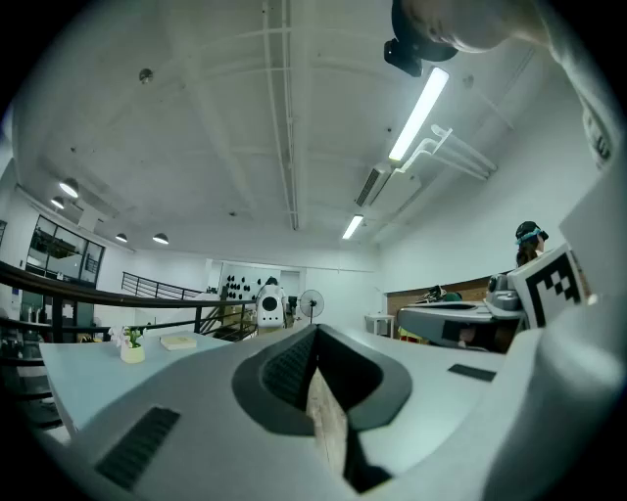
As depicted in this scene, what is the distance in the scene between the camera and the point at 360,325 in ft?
13.43

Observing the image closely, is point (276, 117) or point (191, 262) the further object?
point (191, 262)

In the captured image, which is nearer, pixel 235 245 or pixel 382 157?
pixel 382 157

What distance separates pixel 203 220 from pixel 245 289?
3354 mm

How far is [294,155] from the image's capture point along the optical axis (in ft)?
7.16

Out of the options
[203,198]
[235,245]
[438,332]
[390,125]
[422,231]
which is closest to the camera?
[438,332]

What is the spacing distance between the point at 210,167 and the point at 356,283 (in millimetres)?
4979

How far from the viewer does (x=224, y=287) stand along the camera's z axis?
14.587ft

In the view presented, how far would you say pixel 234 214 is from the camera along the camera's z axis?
10.470 ft

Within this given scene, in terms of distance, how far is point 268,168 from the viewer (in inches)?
106.80

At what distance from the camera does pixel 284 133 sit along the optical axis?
185.8 centimetres

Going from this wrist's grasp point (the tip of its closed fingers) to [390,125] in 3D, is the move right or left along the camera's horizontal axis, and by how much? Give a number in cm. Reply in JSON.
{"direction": "right", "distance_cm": 107.9}

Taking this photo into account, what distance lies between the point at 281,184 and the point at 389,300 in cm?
439.4

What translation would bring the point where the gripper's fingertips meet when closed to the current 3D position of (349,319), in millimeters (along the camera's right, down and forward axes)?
(1085, 1994, 4047)

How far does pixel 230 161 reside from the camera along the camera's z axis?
245.1cm

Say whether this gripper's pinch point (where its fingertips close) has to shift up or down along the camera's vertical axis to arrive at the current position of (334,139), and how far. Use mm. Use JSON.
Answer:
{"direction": "up", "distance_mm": 1800}

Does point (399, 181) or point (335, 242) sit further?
point (335, 242)

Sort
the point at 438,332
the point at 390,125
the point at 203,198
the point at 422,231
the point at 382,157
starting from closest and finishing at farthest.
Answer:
the point at 438,332, the point at 390,125, the point at 382,157, the point at 422,231, the point at 203,198

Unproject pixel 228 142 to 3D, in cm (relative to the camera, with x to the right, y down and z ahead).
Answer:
(-151.0, -197.1, 208.1)

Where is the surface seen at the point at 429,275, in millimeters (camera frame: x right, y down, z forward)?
(2448, 499, 2617)

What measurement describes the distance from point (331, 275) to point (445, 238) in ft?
10.38

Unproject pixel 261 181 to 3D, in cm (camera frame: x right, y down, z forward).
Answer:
(-117.6, -160.0, 306.8)

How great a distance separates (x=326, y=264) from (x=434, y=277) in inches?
116.44

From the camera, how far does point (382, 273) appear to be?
14.795 feet

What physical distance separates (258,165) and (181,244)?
452.7cm

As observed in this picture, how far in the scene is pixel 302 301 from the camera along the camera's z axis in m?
4.08

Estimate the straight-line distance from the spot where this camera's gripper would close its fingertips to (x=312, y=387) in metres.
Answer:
2.23
